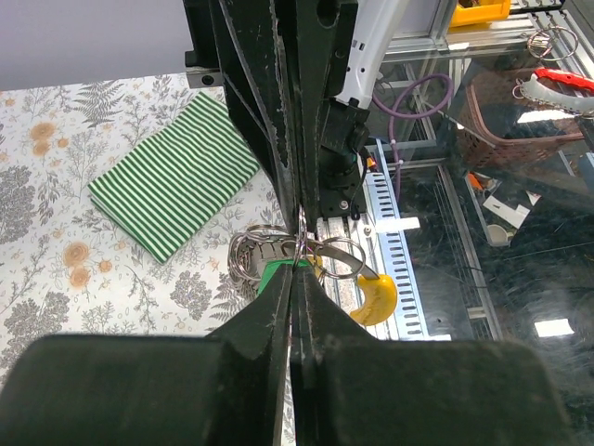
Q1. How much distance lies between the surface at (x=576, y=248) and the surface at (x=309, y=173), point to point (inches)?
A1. My estimate is 22.1 inches.

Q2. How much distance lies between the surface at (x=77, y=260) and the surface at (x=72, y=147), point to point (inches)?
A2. My estimate is 9.1 inches.

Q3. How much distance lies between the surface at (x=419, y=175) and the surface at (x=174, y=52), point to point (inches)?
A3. My estimate is 21.5 inches.

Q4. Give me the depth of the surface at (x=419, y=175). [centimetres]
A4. The camera is 59.3 centimetres from the surface at (x=419, y=175).

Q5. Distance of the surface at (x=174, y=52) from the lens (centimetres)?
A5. The surface at (x=174, y=52) sits about 72.9 centimetres away.

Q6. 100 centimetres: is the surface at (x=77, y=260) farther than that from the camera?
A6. No

